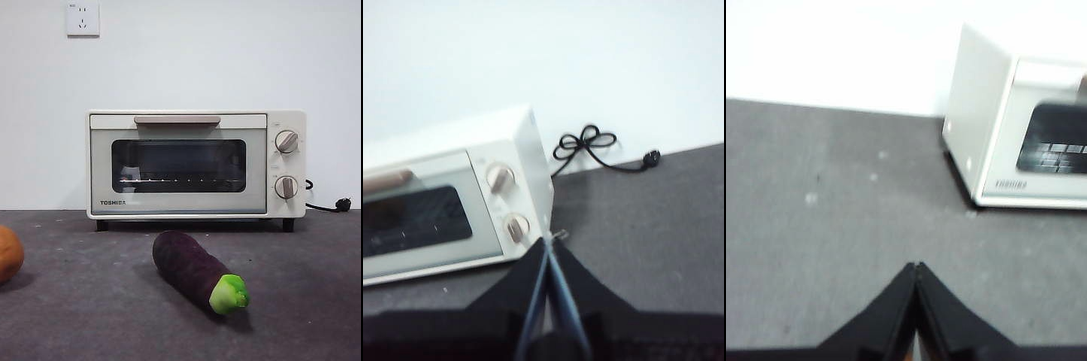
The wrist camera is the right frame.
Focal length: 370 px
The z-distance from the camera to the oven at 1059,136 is 43 centimeters.
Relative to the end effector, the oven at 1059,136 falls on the right.
